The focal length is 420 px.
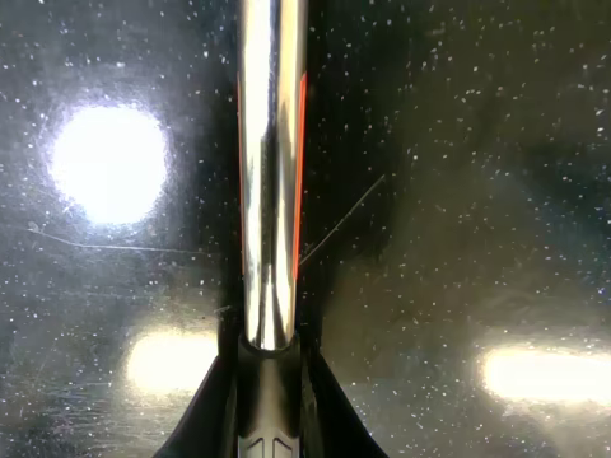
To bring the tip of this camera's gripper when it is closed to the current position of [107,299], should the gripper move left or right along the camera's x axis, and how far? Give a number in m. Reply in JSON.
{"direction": "left", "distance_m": 0.033}

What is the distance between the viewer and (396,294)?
3.51 inches

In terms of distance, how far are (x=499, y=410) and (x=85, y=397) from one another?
0.332 ft

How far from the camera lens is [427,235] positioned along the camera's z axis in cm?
8.4

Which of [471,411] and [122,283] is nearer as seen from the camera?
[122,283]

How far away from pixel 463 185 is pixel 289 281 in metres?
0.037

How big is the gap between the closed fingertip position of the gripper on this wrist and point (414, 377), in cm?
3.4

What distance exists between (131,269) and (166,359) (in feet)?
0.080

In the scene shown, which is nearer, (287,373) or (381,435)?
(287,373)

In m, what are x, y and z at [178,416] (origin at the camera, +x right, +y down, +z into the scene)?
(-0.032, 0.047, 0.100)

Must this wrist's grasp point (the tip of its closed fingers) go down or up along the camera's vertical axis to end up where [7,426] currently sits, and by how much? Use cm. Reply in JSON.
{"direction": "down", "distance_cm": 1.9}

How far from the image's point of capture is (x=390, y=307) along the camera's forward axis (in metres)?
0.090

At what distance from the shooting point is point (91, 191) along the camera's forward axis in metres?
0.074

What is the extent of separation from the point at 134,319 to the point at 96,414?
32 mm

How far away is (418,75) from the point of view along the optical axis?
0.231ft

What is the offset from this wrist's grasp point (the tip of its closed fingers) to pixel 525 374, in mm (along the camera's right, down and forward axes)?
(60, 3, 3)

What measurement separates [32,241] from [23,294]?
0.014m

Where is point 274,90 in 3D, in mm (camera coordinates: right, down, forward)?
(-5, -21, 63)

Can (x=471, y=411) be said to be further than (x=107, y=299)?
Yes

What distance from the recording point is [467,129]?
7.5 cm

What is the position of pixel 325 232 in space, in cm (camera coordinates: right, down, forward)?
(0.4, 0.1, 8.2)

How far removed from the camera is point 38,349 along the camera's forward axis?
0.089m

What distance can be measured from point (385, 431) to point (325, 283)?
0.048 meters

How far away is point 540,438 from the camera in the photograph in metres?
0.112

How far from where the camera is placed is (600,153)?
79 mm
